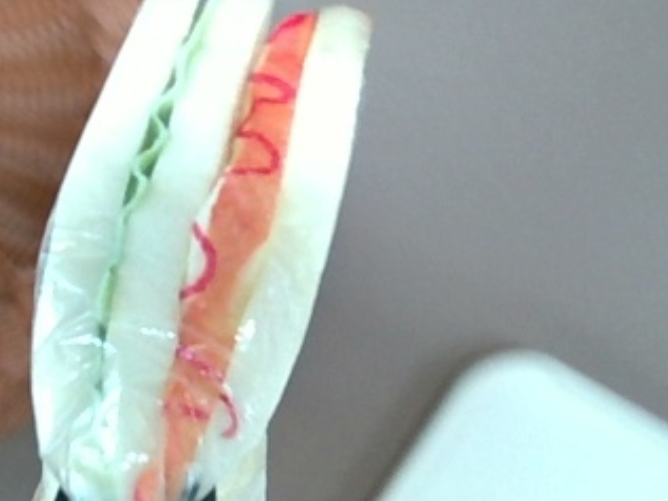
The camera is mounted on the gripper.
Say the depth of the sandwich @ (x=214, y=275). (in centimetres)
13.2 centimeters
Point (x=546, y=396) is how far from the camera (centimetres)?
39.1 centimeters
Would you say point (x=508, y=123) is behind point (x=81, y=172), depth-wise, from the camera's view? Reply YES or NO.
YES
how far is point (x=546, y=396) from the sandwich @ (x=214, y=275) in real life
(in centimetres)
28.9 centimeters
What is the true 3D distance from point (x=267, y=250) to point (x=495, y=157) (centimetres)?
24.4 centimeters
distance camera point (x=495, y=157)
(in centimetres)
36.3 centimeters
